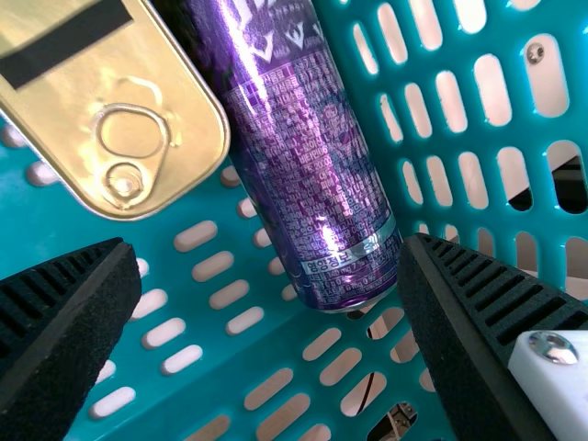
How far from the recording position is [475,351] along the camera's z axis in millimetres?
70

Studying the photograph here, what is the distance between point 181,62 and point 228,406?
0.15 metres

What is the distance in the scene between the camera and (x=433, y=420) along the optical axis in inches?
4.96

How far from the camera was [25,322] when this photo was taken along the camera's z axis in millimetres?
76

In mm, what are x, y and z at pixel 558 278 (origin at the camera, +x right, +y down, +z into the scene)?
(99, 24, 132)

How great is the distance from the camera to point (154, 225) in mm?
169

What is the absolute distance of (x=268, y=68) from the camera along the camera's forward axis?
0.407 ft

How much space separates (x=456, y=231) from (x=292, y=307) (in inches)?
3.75

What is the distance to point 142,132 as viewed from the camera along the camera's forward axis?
0.392ft

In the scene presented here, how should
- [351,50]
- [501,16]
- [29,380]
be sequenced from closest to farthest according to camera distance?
[29,380]
[501,16]
[351,50]

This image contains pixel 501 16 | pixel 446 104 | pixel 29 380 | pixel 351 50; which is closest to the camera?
pixel 29 380

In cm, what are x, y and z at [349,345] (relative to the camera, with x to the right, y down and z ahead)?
(2.6, 6.2, 16.8)

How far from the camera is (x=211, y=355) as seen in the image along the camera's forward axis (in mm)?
188

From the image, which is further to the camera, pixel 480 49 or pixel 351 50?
pixel 351 50

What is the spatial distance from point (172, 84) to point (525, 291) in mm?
119

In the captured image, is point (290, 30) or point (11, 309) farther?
point (290, 30)

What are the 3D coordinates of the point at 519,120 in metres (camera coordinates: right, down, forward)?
(0.079, -0.033, 0.124)

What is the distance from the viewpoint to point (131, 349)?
6.83 inches

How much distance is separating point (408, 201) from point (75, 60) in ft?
0.51

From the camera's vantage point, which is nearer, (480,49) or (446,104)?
(480,49)

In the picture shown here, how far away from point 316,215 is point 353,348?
7.2 centimetres

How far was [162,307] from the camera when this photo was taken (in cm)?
17.6

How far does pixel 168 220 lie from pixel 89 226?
34 mm
